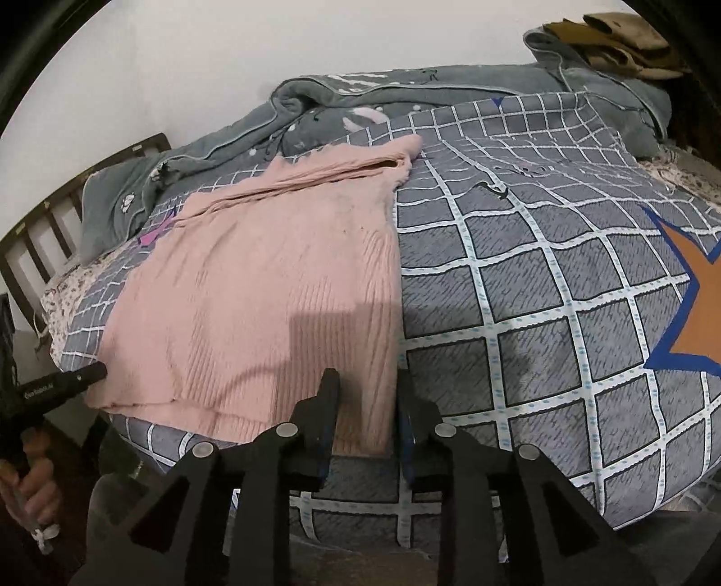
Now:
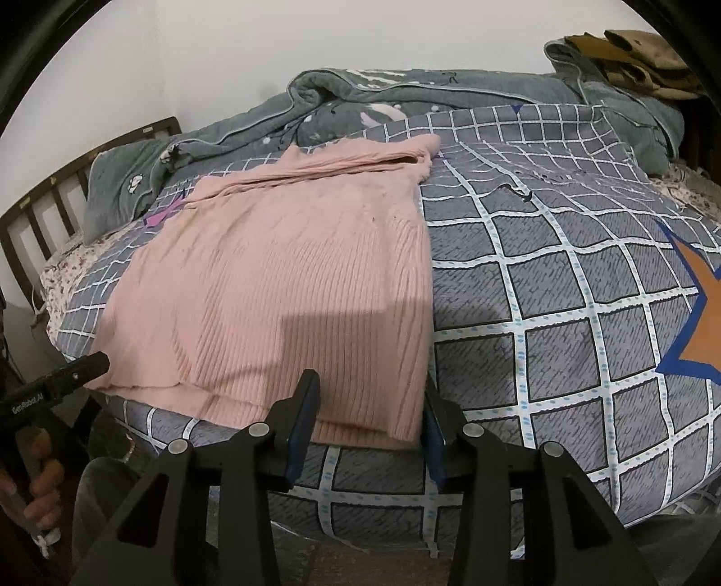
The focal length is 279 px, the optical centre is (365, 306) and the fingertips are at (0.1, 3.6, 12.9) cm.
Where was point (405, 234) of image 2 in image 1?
[372, 244]
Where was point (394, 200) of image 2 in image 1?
[364, 210]
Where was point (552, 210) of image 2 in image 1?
[528, 206]
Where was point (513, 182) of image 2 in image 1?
[490, 180]
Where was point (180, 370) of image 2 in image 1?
[175, 387]
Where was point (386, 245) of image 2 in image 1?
[355, 256]
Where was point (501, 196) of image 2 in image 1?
[476, 196]
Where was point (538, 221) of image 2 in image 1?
[513, 219]
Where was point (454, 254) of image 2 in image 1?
[425, 260]
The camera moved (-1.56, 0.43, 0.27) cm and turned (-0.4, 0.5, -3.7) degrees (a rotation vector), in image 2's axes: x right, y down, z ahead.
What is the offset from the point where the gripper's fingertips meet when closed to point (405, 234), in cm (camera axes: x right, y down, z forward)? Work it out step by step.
In image 1: (372, 244)
Lens distortion: small
Without the rotation = (372, 244) rotated by (0.4, -0.5, 3.7) degrees = (374, 242)
Shift in x = 374 − 405 = -31 px
Pixels from centre = 374 − 365 = 9 px
Depth = (focal length × move right − pixels from centre × move ahead) ÷ shift = (279 × (-1.56) − 9 × 0.27) ÷ (-31) = (-435.24 − 2.43) ÷ (-31) = -437.67 ÷ (-31) = 14.1 cm
Right of the camera ≈ 2.1 cm
Down from the camera ≈ -3.8 cm
Offset = (right, down, depth) − fingertips = (2.1, -3.8, 14.1) − (0.1, 3.6, 12.9) = (2.0, -7.4, 1.2) cm
Between the fingers? no
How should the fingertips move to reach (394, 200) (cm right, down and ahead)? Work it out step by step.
In image 1: (364, 210)
Lens distortion: small
Without the rotation = (364, 210) rotated by (0.4, -0.5, 3.7) degrees = (368, 208)
Shift in x = 368 − 394 = -26 px
Pixels from centre = 368 − 365 = 3 px
Depth = (focal length × move right − pixels from centre × move ahead) ÷ shift = (279 × (-1.56) − 3 × 0.27) ÷ (-26) = (-435.24 − 0.81) ÷ (-26) = -436.05 ÷ (-26) = 16.8 cm
Right of the camera ≈ 1.8 cm
Down from the camera ≈ -6.8 cm
Offset = (right, down, depth) − fingertips = (1.8, -6.8, 16.8) − (0.1, 3.6, 12.9) = (1.7, -10.4, 3.9) cm
Between the fingers? no
